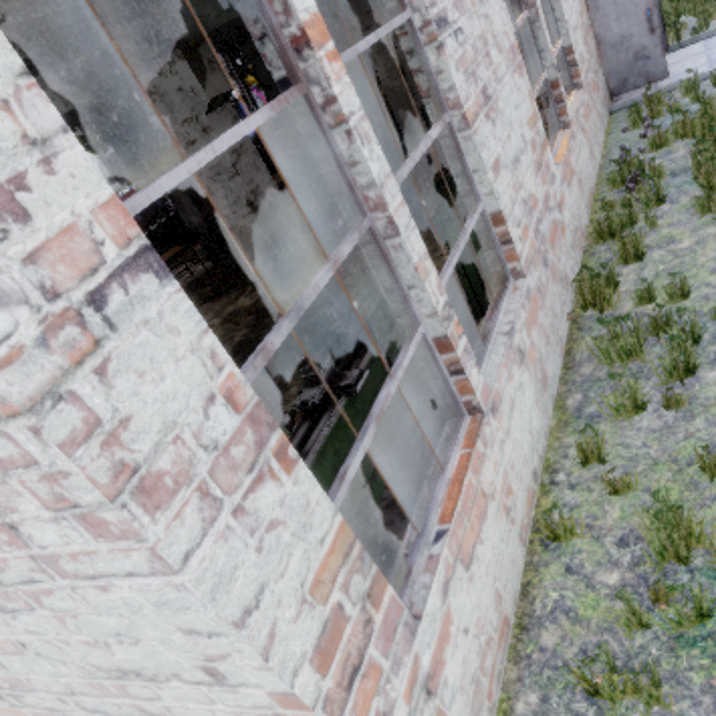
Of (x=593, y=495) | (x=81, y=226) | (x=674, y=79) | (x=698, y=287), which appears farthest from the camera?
(x=674, y=79)

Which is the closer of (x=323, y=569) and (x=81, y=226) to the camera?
(x=81, y=226)

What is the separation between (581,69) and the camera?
35.3ft

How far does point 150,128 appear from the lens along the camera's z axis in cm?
1517

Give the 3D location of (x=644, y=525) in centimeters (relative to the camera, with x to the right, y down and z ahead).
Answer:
(193, 113, 405)

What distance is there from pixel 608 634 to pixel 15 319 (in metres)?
3.70

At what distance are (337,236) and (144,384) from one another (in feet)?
39.3

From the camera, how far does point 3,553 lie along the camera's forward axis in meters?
2.45

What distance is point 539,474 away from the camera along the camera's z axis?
5.30m

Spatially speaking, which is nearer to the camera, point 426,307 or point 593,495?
point 426,307

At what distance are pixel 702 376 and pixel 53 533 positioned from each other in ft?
16.8

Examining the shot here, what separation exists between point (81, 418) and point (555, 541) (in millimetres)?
3722

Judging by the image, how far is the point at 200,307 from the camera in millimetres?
14171

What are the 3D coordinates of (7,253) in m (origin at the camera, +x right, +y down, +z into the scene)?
(-0.93, -0.27, 1.90)

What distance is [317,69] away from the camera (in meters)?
3.56

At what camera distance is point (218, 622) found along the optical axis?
2245 mm

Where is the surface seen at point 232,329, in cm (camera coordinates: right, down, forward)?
(-216, -44, 1200)

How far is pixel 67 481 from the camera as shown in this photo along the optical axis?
1980 mm

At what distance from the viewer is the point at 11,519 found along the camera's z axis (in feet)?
7.40

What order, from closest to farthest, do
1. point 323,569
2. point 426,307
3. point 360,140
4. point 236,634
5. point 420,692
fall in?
point 236,634
point 323,569
point 420,692
point 360,140
point 426,307

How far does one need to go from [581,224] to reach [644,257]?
54.5 inches

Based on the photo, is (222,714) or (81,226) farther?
(222,714)

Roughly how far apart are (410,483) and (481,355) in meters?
1.53
